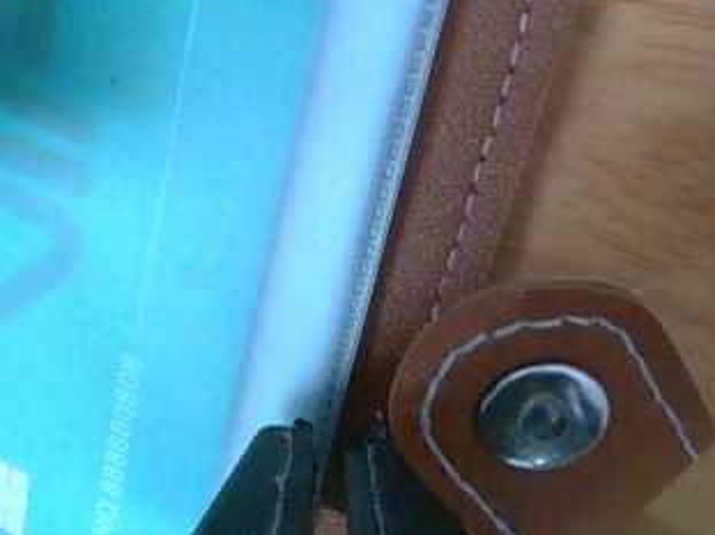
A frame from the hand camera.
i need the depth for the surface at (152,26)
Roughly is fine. Estimated at 3in.
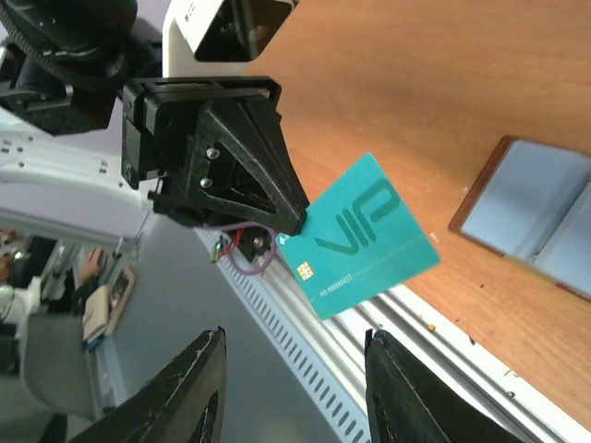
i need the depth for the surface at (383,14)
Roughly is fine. Estimated at 19in.
